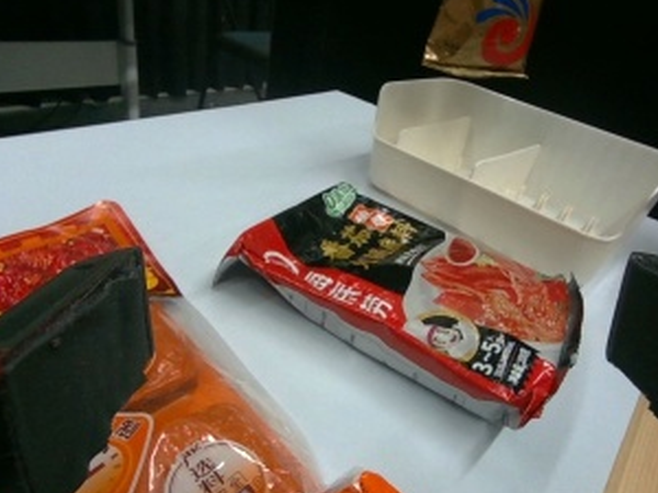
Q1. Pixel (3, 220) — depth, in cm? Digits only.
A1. 31.8

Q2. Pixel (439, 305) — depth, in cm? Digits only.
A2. 26.6

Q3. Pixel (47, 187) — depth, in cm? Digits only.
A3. 36.2

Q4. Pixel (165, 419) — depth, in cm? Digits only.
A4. 18.6

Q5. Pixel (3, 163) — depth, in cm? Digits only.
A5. 38.2

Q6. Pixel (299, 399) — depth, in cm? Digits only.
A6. 23.5

